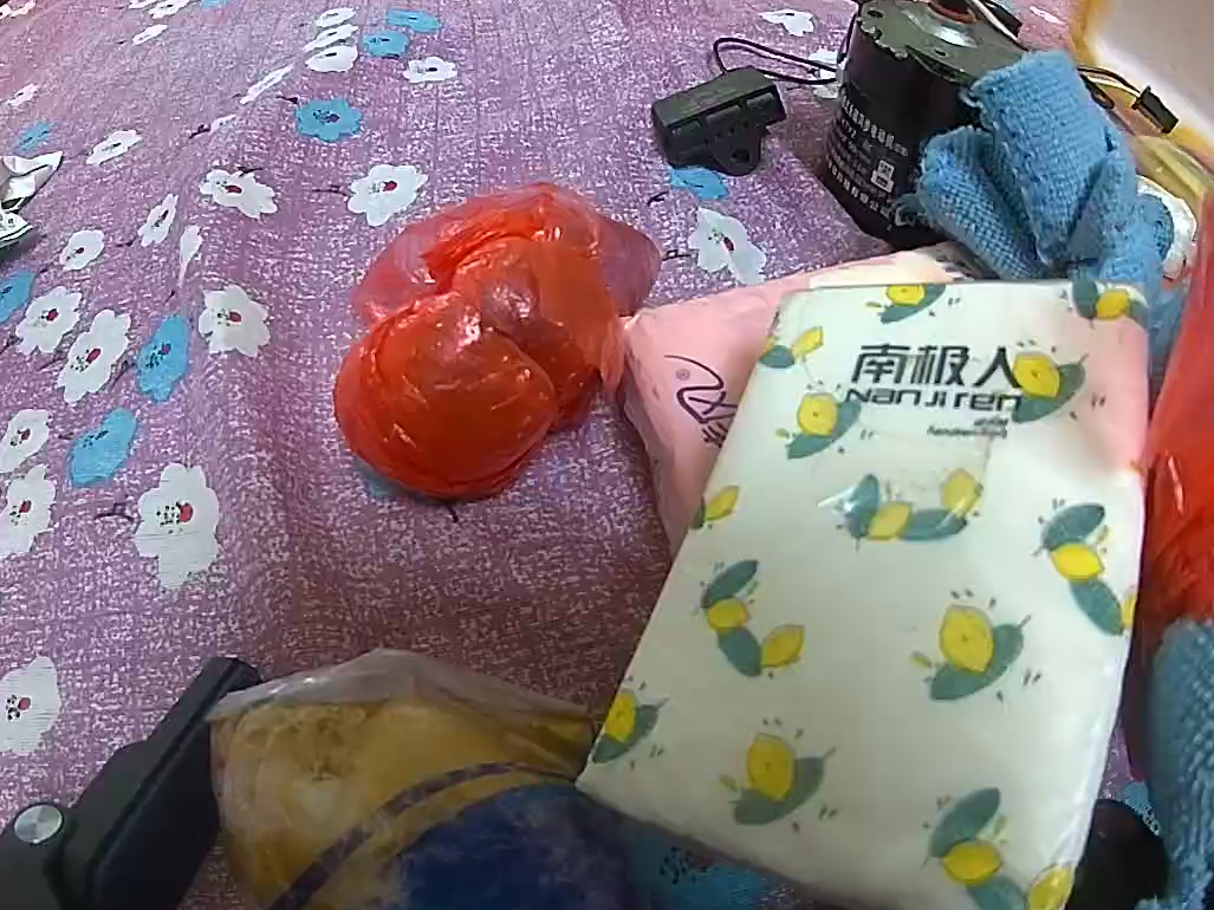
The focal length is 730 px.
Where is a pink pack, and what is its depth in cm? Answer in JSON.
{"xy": [692, 356], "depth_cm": 11.7}
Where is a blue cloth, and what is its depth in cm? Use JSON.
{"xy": [1033, 186], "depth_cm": 10.4}
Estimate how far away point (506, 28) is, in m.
0.234
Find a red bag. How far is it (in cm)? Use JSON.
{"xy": [494, 303], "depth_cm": 11.0}
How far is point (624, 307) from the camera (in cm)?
12.4
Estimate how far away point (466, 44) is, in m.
0.228
